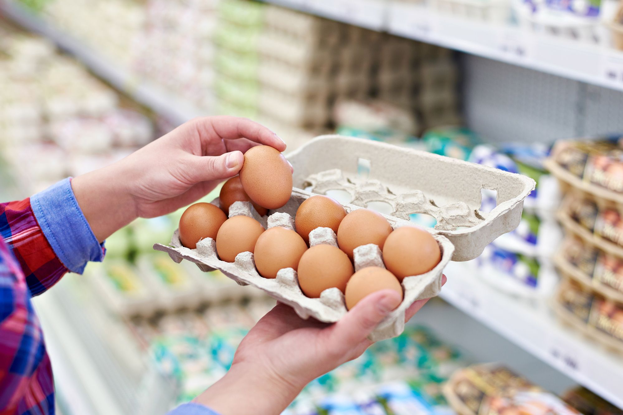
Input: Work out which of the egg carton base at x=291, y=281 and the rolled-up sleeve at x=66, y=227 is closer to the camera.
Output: egg carton base
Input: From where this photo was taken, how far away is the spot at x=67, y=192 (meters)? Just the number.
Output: 0.795
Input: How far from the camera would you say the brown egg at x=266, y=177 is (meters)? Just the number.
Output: 0.727
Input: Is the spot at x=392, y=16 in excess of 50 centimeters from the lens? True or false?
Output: True
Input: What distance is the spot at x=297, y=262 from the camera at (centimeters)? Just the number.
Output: 68.1
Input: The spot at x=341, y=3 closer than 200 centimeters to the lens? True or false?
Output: True
